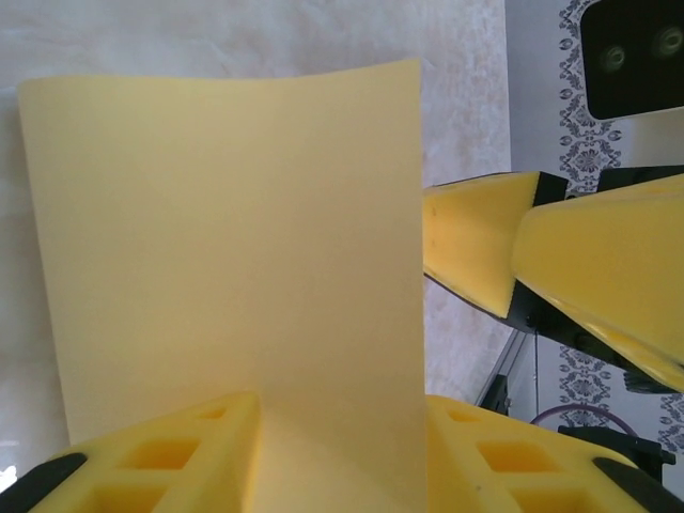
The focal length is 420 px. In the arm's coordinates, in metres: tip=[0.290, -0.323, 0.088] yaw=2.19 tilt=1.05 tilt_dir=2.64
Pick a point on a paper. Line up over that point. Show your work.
Paper: pixel (172, 305)
Where the gripper would land: (289, 399)
Offset right in the picture ≈ -0.009 m
Offset up in the picture ≈ 0.021 m
Picture right, in the arm's axes = (cos(yaw), sin(yaw)) = (cos(2.19), sin(2.19)) = (-0.580, 0.814)
Picture up, in the arm's axes = (-sin(yaw), cos(yaw)) = (-0.814, -0.580)
Move = offset right * picture right + offset up * picture up = -0.009 * (-0.580, 0.814) + 0.021 * (-0.814, -0.580) = (-0.012, -0.020) m
Target = tip + move = (0.290, -0.323) + (-0.012, -0.020) = (0.278, -0.343) m
Length of the move = sqrt((-0.012)^2 + (-0.020)^2) = 0.023 m
Lined up already (within 0.02 m)? 0.023 >= 0.02, so no
